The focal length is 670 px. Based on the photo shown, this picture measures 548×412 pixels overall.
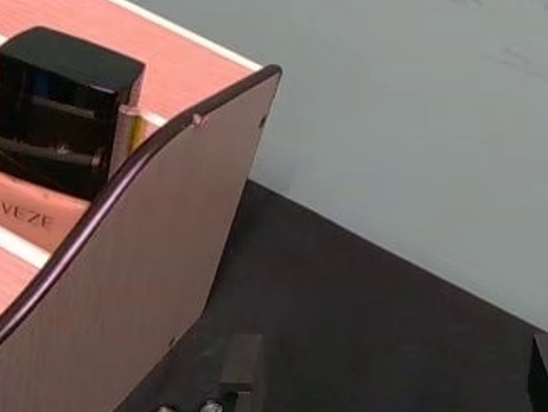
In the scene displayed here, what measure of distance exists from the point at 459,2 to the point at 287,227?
17.1 cm

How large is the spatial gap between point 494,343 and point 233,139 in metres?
0.218

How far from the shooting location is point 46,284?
0.181 m

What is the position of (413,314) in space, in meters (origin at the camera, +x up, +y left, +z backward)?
(-0.063, -0.081, -0.382)

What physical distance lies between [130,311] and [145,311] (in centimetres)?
1.6

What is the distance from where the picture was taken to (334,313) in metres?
0.366

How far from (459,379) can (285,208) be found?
0.154 m

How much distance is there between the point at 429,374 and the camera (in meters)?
0.347

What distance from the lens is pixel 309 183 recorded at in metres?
0.457

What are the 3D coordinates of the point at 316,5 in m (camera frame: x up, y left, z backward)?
(0.123, -0.026, -0.400)

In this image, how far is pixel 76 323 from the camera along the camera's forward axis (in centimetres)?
20.7

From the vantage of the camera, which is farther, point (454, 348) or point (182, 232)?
point (454, 348)

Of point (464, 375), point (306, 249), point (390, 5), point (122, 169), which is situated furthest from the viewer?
point (306, 249)

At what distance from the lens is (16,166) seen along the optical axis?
21.4cm

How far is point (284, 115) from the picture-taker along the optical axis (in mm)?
443

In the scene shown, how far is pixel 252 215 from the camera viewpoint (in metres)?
0.419

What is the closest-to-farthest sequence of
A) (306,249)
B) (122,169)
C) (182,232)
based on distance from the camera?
(122,169), (182,232), (306,249)

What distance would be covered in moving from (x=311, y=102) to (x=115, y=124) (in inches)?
9.45

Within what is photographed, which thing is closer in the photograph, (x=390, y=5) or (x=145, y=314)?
(x=145, y=314)

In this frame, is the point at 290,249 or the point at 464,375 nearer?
the point at 464,375

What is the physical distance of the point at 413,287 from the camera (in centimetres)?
40.3

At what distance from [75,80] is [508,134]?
0.270 meters

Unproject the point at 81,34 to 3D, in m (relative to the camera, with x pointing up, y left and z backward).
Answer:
(0.074, 0.082, -0.294)
